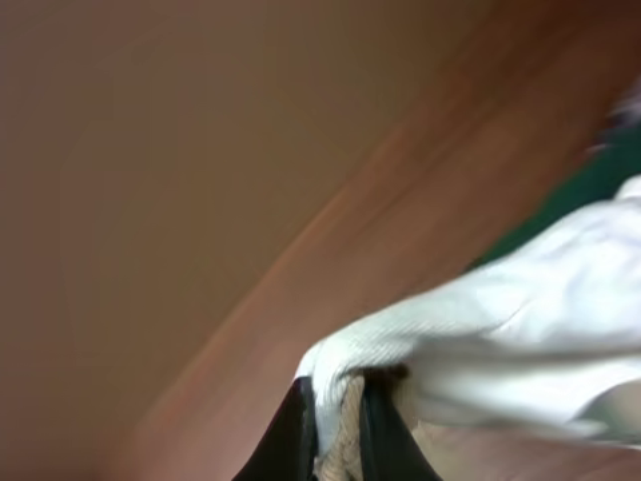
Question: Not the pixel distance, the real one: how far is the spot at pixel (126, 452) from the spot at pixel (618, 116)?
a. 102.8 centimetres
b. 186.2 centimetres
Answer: a. 102.8 centimetres

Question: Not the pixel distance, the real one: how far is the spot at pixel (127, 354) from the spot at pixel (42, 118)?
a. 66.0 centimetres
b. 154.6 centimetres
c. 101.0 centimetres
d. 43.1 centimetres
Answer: d. 43.1 centimetres

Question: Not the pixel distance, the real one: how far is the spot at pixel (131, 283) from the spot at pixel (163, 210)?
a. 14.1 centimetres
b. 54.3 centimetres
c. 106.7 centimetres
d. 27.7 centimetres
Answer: a. 14.1 centimetres

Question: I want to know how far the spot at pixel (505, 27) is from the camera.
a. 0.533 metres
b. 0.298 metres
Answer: a. 0.533 metres

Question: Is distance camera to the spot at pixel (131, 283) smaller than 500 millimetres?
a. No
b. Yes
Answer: a. No

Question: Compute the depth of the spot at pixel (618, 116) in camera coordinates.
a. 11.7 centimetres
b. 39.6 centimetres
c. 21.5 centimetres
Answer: b. 39.6 centimetres

